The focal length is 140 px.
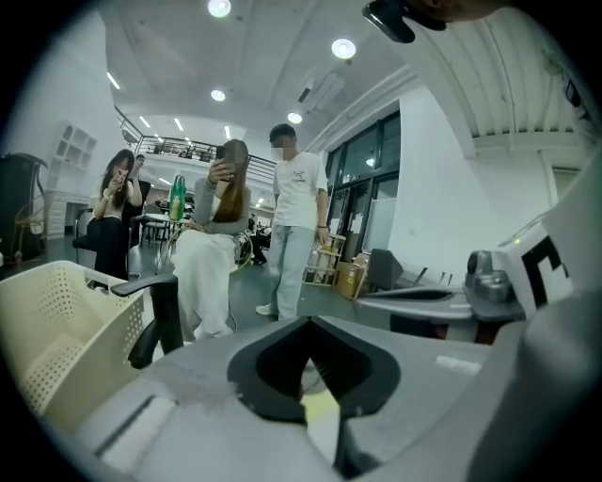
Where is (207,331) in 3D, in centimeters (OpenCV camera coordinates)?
(-39.1, 34.3, 44.5)

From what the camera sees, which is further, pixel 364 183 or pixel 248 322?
pixel 364 183

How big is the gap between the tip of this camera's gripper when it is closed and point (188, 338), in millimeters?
735

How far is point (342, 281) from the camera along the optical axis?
2074 millimetres

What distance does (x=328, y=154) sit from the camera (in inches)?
190.05

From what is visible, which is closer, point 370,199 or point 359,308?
point 359,308

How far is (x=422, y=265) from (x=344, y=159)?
3.971m

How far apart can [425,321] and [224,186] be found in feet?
3.254

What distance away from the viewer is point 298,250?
101.2 cm

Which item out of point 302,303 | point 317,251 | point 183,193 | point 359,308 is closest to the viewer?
point 359,308

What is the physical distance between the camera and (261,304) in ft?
4.393

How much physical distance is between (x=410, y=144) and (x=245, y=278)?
11.587ft

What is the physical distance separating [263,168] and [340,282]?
5.100 metres

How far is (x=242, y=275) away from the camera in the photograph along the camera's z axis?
1.982 m

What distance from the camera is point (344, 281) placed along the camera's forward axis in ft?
6.698

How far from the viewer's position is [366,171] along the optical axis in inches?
127.44

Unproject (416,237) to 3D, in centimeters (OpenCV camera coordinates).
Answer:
(162.3, -11.6, 178.5)

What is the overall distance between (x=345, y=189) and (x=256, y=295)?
11.695 ft

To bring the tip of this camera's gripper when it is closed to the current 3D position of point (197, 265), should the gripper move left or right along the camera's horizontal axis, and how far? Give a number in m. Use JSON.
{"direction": "left", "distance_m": 0.404}

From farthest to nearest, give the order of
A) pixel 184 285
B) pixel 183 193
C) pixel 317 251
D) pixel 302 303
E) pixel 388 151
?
pixel 388 151 > pixel 317 251 > pixel 302 303 > pixel 183 193 > pixel 184 285

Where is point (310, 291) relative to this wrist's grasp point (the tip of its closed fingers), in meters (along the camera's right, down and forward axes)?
(0.063, 0.608, 1.878)

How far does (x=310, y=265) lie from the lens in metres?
2.219

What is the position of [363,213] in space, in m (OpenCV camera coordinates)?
(1.338, -0.752, 3.125)

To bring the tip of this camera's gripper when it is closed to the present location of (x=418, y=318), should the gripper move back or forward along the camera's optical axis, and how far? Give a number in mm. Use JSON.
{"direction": "back", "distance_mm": 35}

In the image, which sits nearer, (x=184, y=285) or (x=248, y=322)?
(x=184, y=285)

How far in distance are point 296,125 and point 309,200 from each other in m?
5.236

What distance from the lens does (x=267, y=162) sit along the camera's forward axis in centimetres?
498.7
